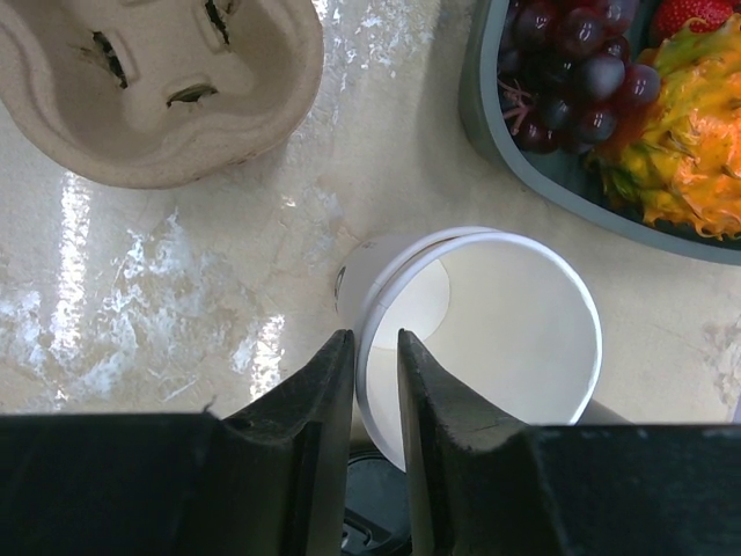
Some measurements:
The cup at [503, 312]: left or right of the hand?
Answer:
right
